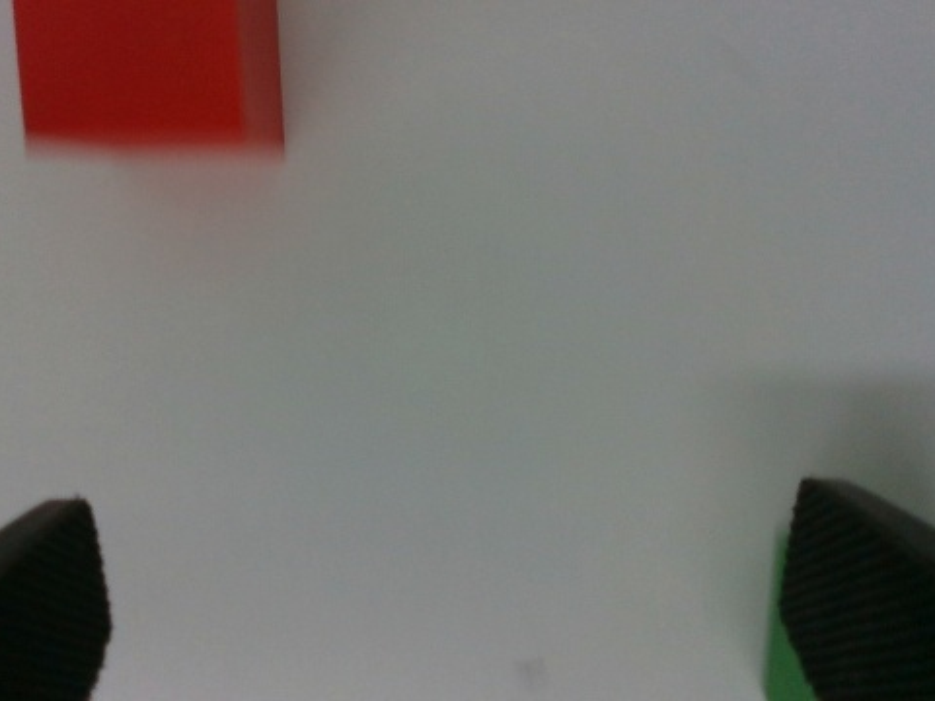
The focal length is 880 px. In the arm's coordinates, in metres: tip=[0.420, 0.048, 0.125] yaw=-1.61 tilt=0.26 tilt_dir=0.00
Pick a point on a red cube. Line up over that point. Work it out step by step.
Red cube: pixel (147, 71)
Going straight down, the gripper lands at: (439, 422)
Offset right in the image ≈ -0.063 m
Offset up in the image ≈ 0.086 m
Image right, in the arm's axes = (cos(yaw), sin(yaw)) = (cos(-1.61), sin(-1.61)) = (-0.039, -0.999)
Image up, in the arm's axes = (-sin(yaw), cos(yaw)) = (0.999, -0.039)
Move = offset right * image right + offset up * image up = -0.063 * (-0.039, -0.999) + 0.086 * (0.999, -0.039) = (0.088, 0.060) m
Goal = tip + move = (0.420, 0.048) + (0.088, 0.060) = (0.508, 0.108) m
Distance to move = sqrt(0.088^2 + 0.060^2) = 0.107 m
Lined up to begin with (within 0.02 m)? 0.107 >= 0.02, so no
